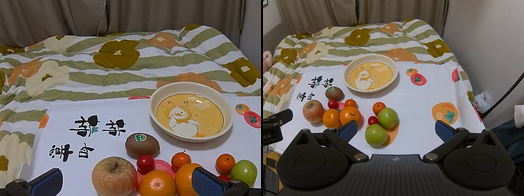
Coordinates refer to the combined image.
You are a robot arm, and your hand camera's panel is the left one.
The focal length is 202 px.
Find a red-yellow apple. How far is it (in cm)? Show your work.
Location: (114, 177)
Endpoints: (91, 178), (136, 178)
Span in the image = 136 - 91 = 45 px
Real span ≈ 7.1 cm
Depth = focal length · real span / span in the image = 202 · 7.1 / 45 = 31.9 cm
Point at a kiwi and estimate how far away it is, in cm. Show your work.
Location: (142, 144)
Endpoints: (125, 145), (159, 145)
Span in the image = 159 - 125 = 34 px
Real span ≈ 6.5 cm
Depth = focal length · real span / span in the image = 202 · 6.5 / 34 = 38.6 cm
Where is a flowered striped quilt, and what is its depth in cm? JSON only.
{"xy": [76, 66], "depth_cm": 101.3}
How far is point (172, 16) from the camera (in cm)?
130.2
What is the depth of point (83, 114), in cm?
49.7
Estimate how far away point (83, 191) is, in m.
0.345
